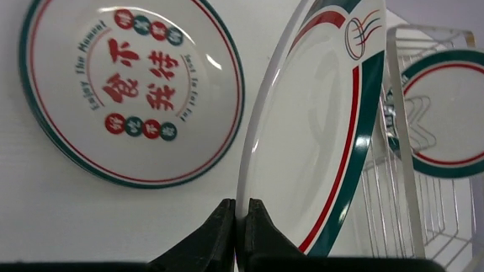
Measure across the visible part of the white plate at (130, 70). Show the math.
True size ~ 19.5 cm
Opposite edges: (21, 75), (242, 75)
Size in the image = 242 - 21 = 221 px
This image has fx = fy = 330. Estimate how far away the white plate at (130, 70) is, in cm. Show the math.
Depth = focal length * true size / size in the image = 330 * 19.5 / 221 = 29.1 cm
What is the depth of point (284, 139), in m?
0.195
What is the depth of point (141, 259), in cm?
30.5
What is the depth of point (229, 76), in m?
0.347
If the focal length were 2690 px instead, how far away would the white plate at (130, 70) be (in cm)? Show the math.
Depth = focal length * true size / size in the image = 2690 * 19.5 / 221 = 237.4 cm
